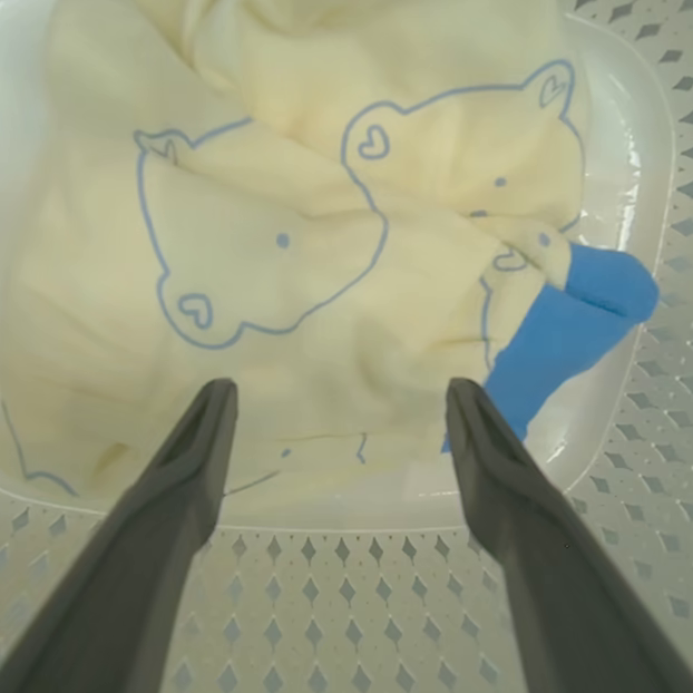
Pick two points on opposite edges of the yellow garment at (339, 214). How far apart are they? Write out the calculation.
True size ≈ 13.3 cm
Edge pixels: (32, 214), (578, 214)
Size in pixels = 578 - 32 = 546 px
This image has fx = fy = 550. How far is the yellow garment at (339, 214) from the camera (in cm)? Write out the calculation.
Distance from the camera = focal length × true size / size in pixels = 550 × 13.3 / 546 = 13.4 cm
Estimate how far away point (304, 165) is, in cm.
12.7
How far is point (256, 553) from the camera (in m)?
0.18
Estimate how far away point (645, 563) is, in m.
0.15
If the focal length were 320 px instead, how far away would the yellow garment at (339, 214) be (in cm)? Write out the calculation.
Distance from the camera = focal length × true size / size in pixels = 320 × 13.3 / 546 = 7.8 cm
